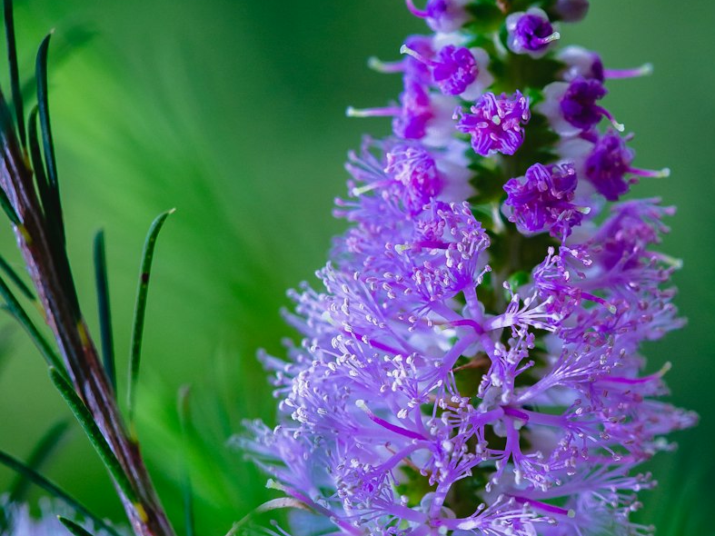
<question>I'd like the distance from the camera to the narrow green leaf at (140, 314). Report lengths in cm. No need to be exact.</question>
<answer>The camera is 12 cm from the narrow green leaf at (140, 314).</answer>
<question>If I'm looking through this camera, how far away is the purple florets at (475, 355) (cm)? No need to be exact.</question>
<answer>About 13 cm from the camera.</answer>
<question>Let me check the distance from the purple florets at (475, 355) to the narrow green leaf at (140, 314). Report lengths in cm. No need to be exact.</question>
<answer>Looks like 3 cm.</answer>
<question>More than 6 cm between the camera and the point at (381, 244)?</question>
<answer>yes</answer>
